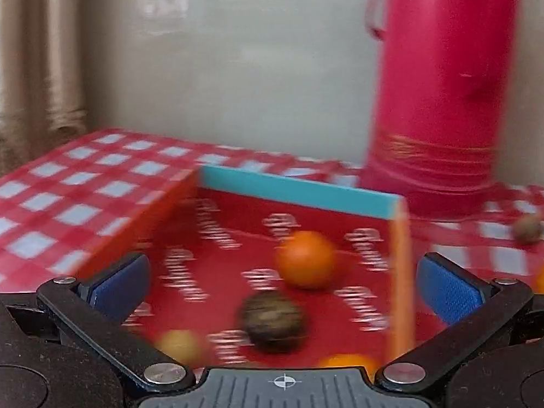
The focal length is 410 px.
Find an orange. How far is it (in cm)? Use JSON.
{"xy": [307, 256], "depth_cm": 26.5}
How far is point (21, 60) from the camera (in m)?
0.520
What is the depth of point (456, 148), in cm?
36.4
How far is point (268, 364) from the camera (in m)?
0.212
